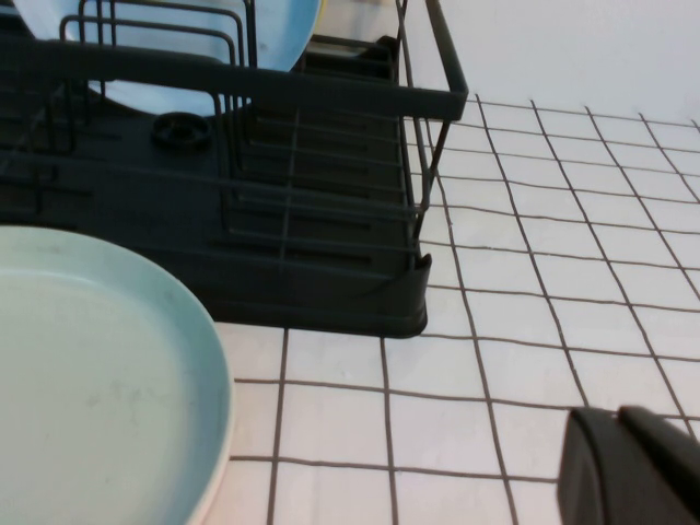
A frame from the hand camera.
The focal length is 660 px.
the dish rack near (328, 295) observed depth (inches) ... 13.3
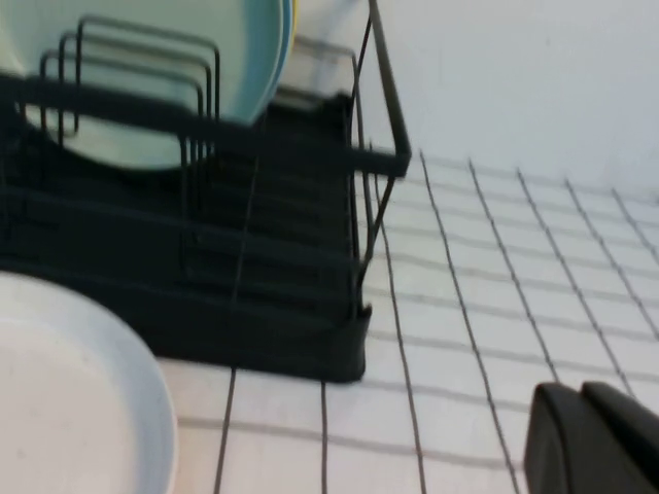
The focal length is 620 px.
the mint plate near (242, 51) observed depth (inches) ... 17.7
